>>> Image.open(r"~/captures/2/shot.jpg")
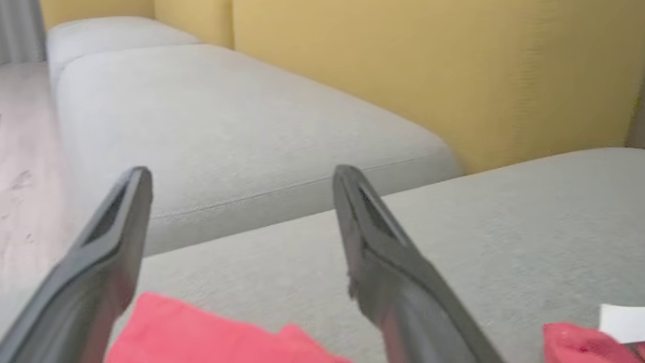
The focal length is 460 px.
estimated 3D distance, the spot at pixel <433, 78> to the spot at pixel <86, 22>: 186.9 centimetres.
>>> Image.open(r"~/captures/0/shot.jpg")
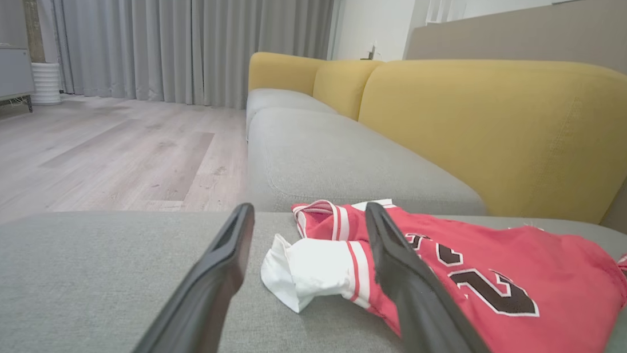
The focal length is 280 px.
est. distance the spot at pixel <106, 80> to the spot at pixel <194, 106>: 98.0 centimetres.
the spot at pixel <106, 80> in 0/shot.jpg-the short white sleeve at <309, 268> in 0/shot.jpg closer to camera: The short white sleeve at <309, 268> in 0/shot.jpg.
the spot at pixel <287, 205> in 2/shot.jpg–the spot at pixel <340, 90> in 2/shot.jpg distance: 45.0 centimetres.
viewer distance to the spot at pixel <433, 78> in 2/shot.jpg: 81.2 centimetres.
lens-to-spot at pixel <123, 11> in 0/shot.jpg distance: 288.7 centimetres.
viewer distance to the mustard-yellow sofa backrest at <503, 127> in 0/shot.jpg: 71.1 centimetres.
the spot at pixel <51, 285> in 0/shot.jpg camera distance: 22.3 centimetres.
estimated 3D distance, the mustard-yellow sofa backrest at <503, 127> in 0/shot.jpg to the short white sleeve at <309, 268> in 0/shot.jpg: 71.4 centimetres.
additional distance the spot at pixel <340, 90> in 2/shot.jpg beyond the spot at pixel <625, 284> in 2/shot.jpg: 61.0 centimetres.
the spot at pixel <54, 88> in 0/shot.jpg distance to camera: 238.6 centimetres.
